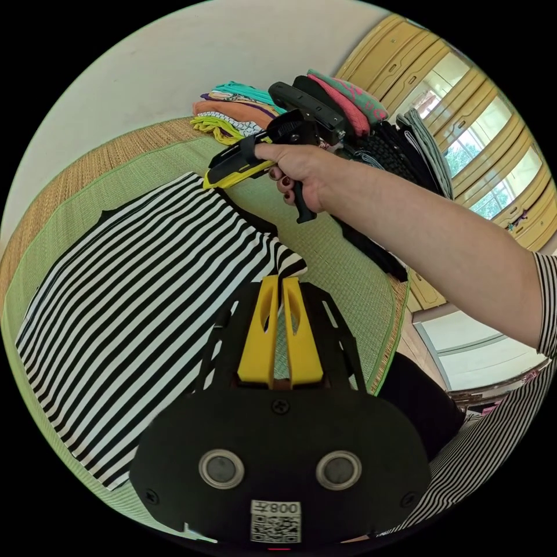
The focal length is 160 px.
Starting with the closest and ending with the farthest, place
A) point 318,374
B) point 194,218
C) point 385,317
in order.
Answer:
point 318,374 → point 194,218 → point 385,317

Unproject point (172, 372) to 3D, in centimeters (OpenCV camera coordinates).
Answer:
(-10.3, 8.3, 11.9)

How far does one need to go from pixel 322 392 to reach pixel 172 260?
0.189 metres

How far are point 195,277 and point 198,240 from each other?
0.049 metres

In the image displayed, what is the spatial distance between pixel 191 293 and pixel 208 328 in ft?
0.133

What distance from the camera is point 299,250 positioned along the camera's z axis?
0.241m

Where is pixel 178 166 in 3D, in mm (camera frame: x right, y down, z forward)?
(-194, -219, 222)

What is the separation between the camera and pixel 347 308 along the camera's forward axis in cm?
22.6

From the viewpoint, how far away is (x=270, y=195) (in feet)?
0.898

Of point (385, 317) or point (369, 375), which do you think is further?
point (385, 317)

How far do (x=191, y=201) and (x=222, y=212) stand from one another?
52 mm

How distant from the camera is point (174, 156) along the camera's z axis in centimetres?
23.0

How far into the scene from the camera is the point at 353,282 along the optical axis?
25.3 centimetres

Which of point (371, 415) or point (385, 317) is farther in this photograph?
point (385, 317)

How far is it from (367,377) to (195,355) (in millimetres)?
220

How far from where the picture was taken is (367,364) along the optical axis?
0.650 ft

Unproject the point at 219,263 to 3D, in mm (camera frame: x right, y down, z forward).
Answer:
(-72, -24, 179)

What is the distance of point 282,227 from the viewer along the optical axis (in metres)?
0.249

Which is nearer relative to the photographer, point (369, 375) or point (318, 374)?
point (318, 374)

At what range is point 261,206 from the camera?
0.834 feet

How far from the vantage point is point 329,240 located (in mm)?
279

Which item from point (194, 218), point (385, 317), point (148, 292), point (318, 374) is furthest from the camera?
point (385, 317)

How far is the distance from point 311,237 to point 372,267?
0.464 feet
